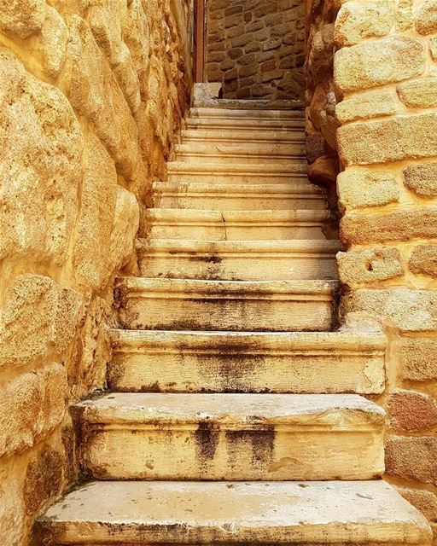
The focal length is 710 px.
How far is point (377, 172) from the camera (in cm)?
416.5
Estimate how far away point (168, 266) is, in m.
4.79
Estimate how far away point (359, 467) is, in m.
3.35
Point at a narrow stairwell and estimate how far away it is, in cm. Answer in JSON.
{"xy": [234, 368], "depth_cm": 383.9}
